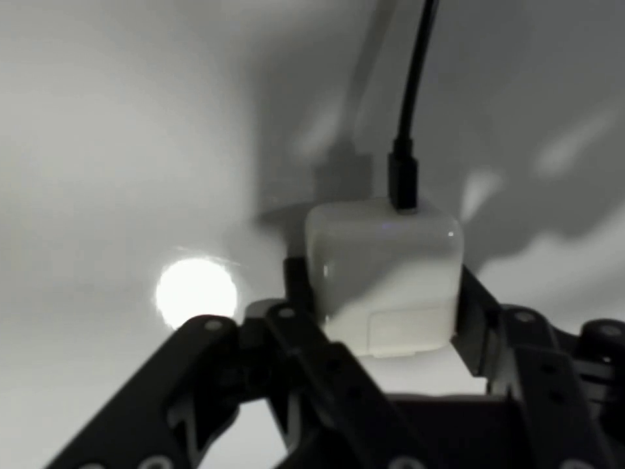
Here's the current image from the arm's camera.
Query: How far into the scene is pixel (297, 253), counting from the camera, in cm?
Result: Depth: 17.1cm.
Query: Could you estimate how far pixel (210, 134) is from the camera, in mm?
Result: I'd say 153mm.
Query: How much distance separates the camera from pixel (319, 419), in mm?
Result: 90mm from the camera.
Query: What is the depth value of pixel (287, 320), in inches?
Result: Somewhere near 4.8in.
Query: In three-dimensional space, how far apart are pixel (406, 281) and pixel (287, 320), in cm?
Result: I'd say 4.1cm.
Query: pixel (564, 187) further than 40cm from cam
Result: No.
